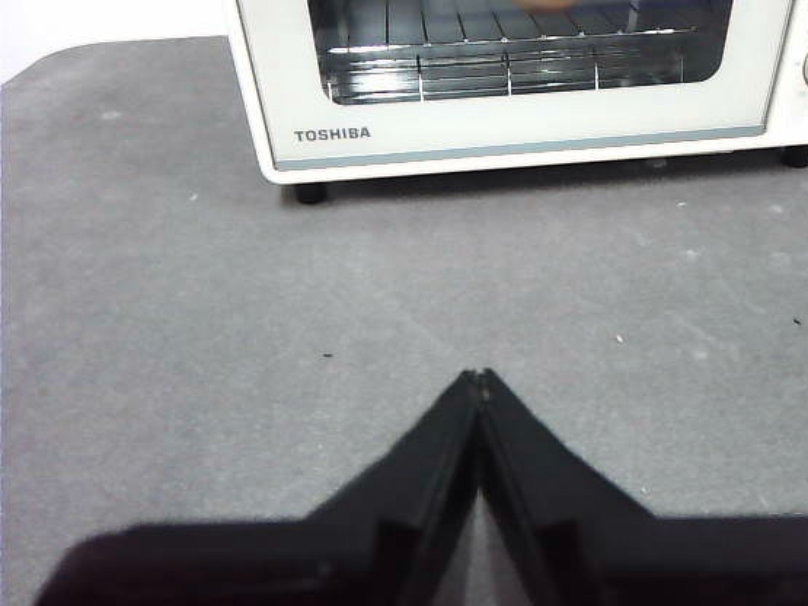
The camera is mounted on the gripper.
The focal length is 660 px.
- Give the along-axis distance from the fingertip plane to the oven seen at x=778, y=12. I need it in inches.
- 10.9 in
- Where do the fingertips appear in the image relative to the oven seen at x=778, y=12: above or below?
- below
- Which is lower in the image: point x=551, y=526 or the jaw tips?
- point x=551, y=526
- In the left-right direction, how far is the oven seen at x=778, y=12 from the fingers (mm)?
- right: 162 mm
